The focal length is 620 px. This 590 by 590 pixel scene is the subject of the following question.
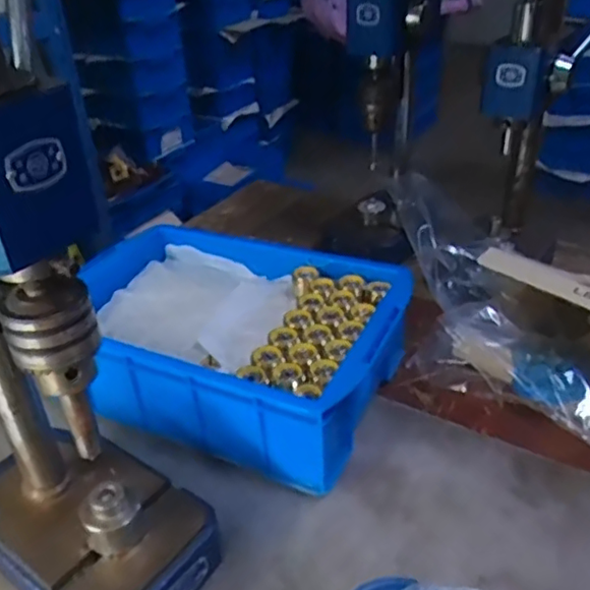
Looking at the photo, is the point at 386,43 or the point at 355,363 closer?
the point at 355,363

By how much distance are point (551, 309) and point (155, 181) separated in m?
1.320

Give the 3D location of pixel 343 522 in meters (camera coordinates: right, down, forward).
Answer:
(0.042, 0.195, 0.529)

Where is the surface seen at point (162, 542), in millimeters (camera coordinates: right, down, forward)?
(-99, 184, 458)

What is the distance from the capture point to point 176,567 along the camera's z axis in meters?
0.453

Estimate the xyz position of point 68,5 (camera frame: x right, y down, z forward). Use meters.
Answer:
(-0.579, -0.740, 1.576)

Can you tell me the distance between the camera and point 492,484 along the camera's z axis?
55.2 cm

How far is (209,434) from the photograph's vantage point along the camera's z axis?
568 millimetres

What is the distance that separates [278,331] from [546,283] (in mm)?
264

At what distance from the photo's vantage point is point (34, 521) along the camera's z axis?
1.581 ft

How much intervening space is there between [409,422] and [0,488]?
0.374m

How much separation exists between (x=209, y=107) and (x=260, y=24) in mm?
353

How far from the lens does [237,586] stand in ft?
1.586

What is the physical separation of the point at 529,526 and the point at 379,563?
0.433 feet

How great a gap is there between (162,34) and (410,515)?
62.94 inches

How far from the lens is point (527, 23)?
2.139 ft

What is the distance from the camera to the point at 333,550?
20.03 inches

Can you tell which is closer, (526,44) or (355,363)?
(355,363)

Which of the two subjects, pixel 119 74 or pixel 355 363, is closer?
pixel 355 363

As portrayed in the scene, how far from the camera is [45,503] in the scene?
494 mm

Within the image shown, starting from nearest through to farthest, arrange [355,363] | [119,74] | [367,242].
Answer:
[355,363] < [367,242] < [119,74]

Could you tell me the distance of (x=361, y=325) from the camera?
590 millimetres

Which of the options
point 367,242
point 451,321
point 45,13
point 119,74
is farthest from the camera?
point 119,74
